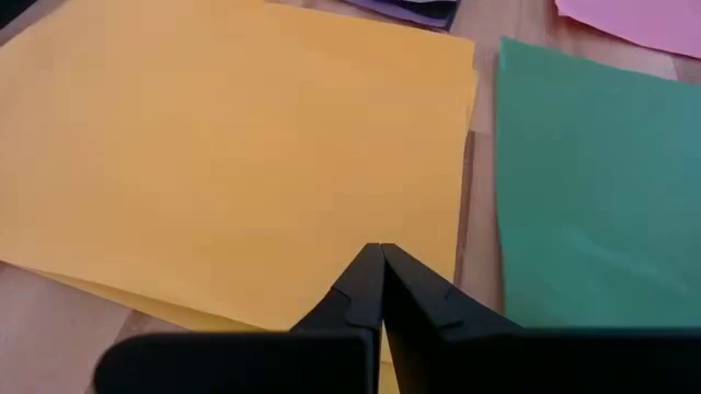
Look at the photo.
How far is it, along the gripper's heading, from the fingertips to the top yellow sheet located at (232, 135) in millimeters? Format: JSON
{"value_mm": 127}

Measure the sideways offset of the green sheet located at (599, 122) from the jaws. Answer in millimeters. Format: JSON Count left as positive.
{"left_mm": -170}

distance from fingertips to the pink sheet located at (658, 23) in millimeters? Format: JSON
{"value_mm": 395}

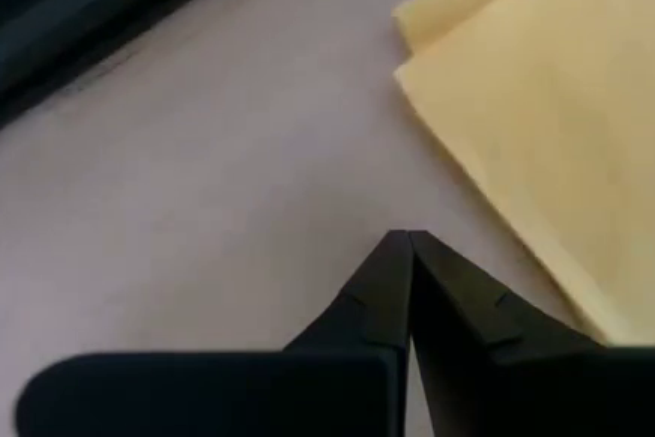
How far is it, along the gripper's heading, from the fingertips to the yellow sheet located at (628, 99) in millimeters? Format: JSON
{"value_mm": 30}

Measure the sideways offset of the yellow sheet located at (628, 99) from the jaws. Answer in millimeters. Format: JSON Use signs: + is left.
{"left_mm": -58}

